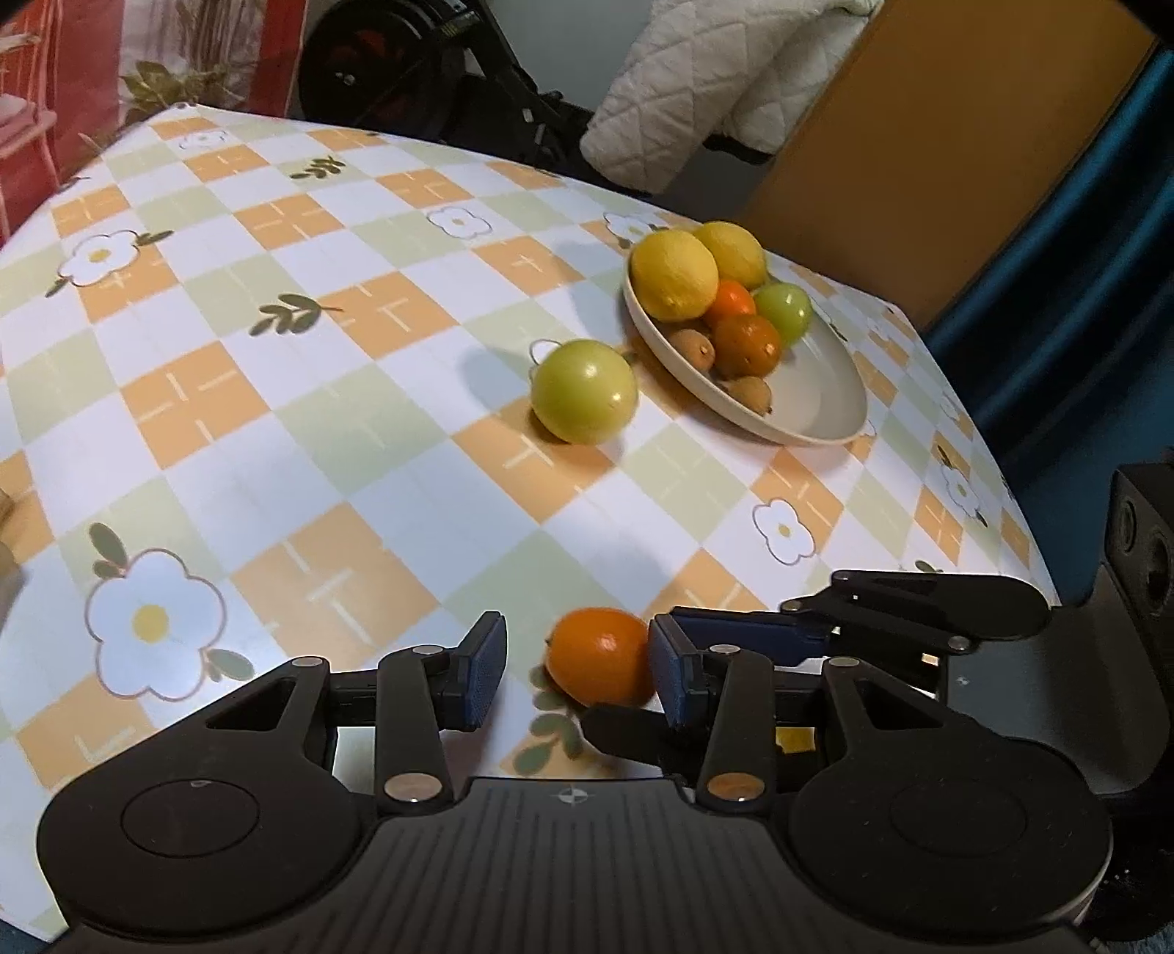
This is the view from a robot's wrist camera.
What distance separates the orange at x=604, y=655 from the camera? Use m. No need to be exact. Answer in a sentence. In camera coordinates, the orange at x=604, y=655 has a depth of 0.16 meters.
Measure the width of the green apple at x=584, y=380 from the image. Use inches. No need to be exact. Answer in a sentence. The physical width of the green apple at x=584, y=380 comes out to 2 inches.
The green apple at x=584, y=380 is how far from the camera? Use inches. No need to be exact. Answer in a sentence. In this image, the depth of the green apple at x=584, y=380 is roughly 9 inches.
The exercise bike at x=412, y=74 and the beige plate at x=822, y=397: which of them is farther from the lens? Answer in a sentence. Comparing the exercise bike at x=412, y=74 with the beige plate at x=822, y=397, the object at greater depth is the exercise bike.
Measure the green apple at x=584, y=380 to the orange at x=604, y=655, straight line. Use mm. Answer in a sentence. The orange at x=604, y=655 lies at a distance from the green apple at x=584, y=380 of about 116 millimeters.
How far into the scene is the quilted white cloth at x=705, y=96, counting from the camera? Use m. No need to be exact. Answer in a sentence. Looking through the camera, the quilted white cloth at x=705, y=96 is about 0.63 meters away.
